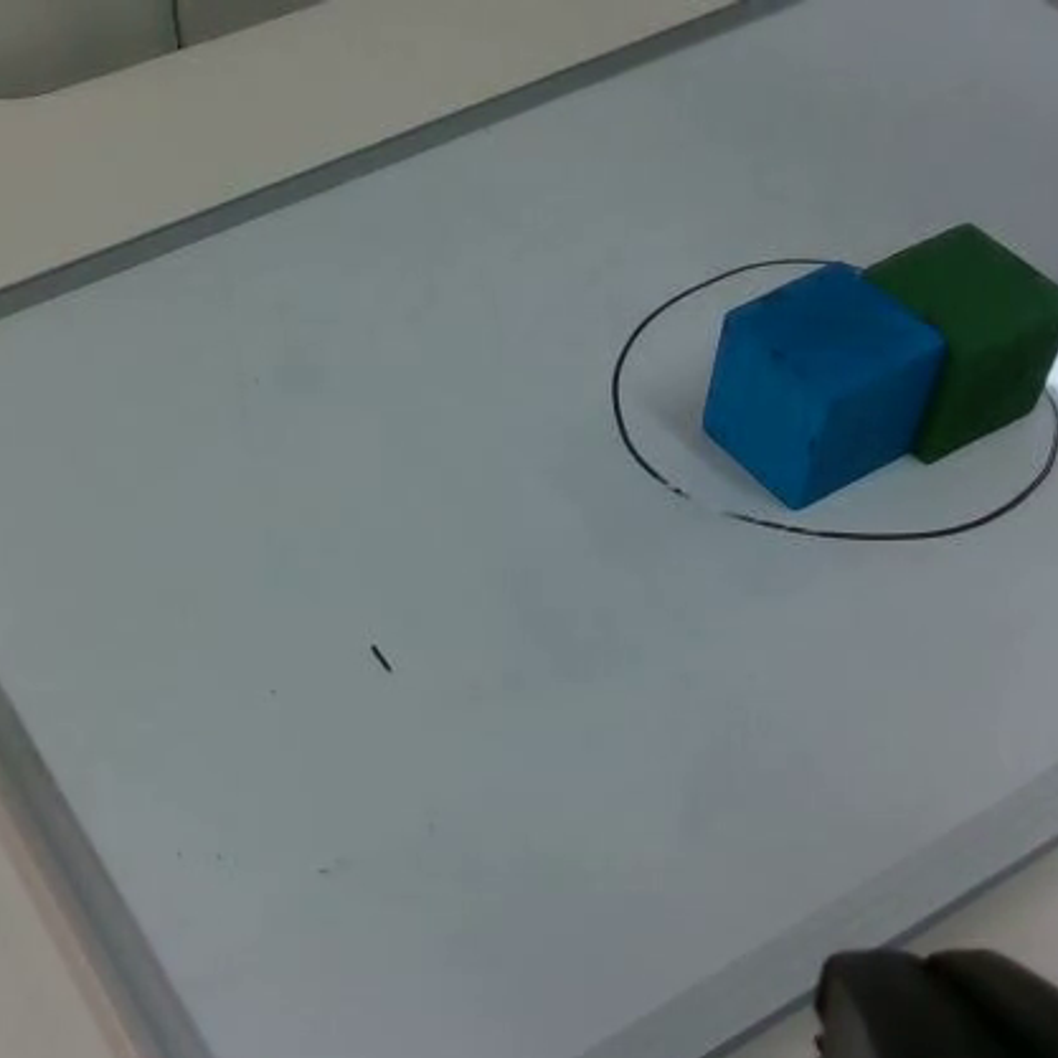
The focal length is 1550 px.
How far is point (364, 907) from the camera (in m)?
0.43
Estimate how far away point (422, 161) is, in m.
0.66
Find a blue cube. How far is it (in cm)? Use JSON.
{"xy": [815, 384], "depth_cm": 47.9}
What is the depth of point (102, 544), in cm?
52.4
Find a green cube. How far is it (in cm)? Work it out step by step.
Pixel: (990, 331)
Opposite edges: (955, 230), (1008, 425)
Size in pixels = sqrt((1008 - 955)**2 + (425 - 230)**2) = 202 px
Actual size ~ 6.7 cm
Depth = focal length * actual size / size in pixels = 1550 * 6.7 / 202 = 51.4 cm
